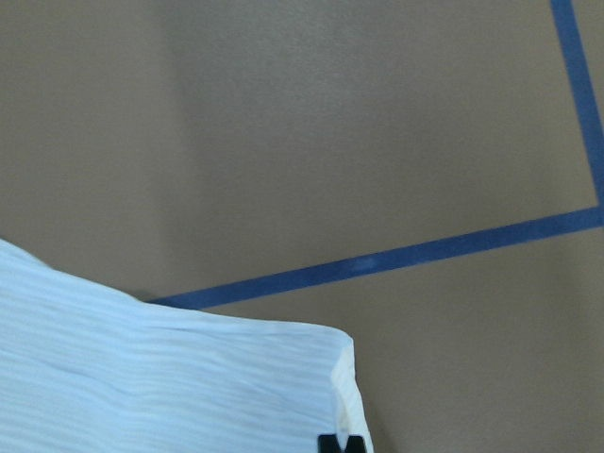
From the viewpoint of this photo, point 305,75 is 233 millimeters away.
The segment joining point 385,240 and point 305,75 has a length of 98 millimeters.
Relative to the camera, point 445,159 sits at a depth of 226 millimeters.
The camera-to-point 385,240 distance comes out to 228 millimeters.
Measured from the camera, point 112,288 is 239 millimeters away.
